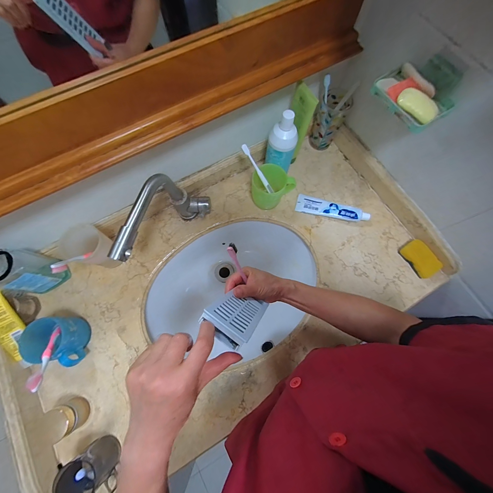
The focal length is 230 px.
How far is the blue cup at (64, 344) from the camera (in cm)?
49.0
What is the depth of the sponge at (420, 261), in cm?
58.8
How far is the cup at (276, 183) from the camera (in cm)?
59.2
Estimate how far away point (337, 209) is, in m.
0.60
